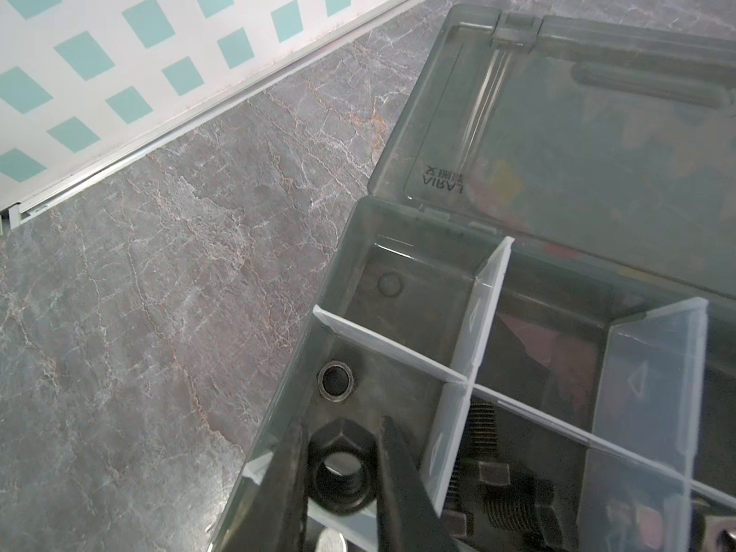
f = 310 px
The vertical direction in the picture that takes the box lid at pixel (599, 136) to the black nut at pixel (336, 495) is down.
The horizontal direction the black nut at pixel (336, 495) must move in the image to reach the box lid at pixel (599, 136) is right.
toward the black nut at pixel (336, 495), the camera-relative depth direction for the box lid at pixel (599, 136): closer
